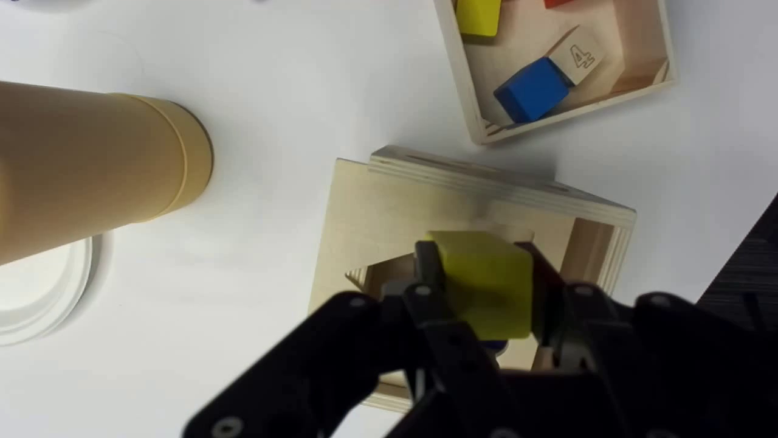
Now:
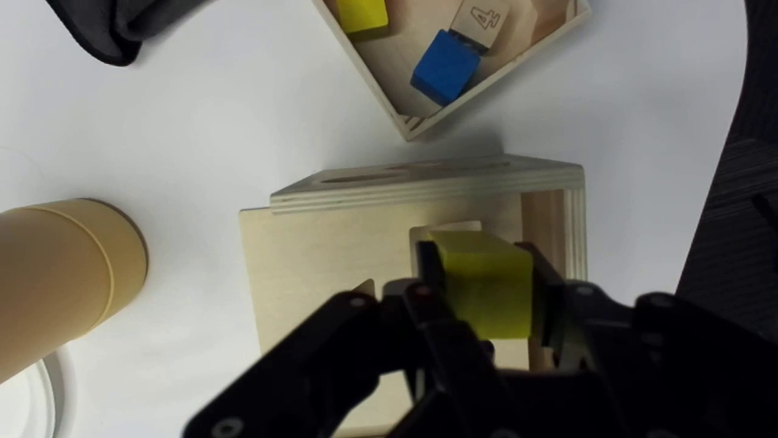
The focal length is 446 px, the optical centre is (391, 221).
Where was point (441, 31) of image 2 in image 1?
[543, 58]
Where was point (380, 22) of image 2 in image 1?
[489, 32]
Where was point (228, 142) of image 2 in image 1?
[316, 93]
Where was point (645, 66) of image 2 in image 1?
[702, 143]
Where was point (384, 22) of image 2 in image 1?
[492, 33]
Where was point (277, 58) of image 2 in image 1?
[385, 33]
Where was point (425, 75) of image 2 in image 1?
[516, 91]
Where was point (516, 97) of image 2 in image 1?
[581, 134]
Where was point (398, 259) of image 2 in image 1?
hidden
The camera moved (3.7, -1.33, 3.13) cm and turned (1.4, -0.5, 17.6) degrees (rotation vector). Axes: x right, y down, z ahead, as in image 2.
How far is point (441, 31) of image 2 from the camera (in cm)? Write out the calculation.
In image 1: (543, 58)
Lens distortion: small
Corrected for the turn = (543, 58) rotated by (-1.4, 0.5, -17.6) degrees = (491, 31)
Shift in x = 491 - 441 = 50 px
Pixels from centre = 491 - 391 = 100 px
Depth = (focal length * move right - pixels from centre * move ahead) / shift = (446 * 3.7 - 100 * 3.13) / 50 = (1650.2 - 313) / 50 = 1337.2 / 50 = 26.7 cm
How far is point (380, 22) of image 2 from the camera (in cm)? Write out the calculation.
In image 1: (489, 32)
Lens distortion: small
Corrected for the turn = (489, 32) rotated by (-1.4, 0.5, -17.6) degrees = (432, 23)
Shift in x = 432 - 380 = 52 px
Pixels from centre = 432 - 391 = 41 px
Depth = (focal length * move right - pixels from centre * move ahead) / shift = (446 * 3.7 - 41 * 3.13) / 52 = (1650.2 - 128.33) / 52 = 1521.87 / 52 = 29.3 cm
